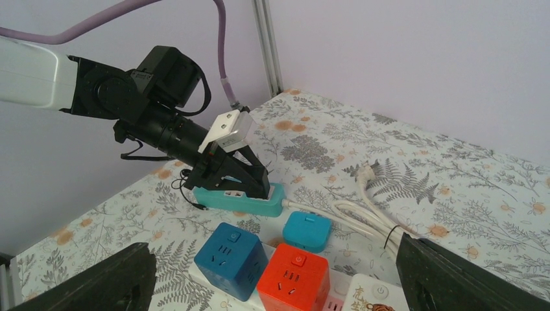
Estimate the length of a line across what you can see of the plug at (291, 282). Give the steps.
True span ≈ 7.3 cm
Opposite edges: (263, 273), (327, 295)
Span in pixels = √((327 - 263)² + (295 - 273)²) = 68 px
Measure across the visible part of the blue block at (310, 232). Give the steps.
True span ≈ 6.6 cm
Opposite edges: (285, 224), (327, 238)
Span in pixels = √((327 - 285)² + (238 - 224)²) = 44 px
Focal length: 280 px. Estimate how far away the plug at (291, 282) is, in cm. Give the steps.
Depth = focal length × true span / span in pixels = 280 × 7.3 / 68 = 30.1 cm
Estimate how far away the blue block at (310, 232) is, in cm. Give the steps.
Depth = focal length × true span / span in pixels = 280 × 6.6 / 44 = 42.0 cm
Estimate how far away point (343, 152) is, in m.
0.55
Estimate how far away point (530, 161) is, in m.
0.45
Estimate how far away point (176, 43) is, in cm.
59.5
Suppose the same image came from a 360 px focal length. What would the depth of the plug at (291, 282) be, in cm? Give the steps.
Depth = focal length × true span / span in pixels = 360 × 7.3 / 68 = 38.6 cm
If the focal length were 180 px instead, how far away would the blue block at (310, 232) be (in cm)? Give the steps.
Depth = focal length × true span / span in pixels = 180 × 6.6 / 44 = 27.0 cm
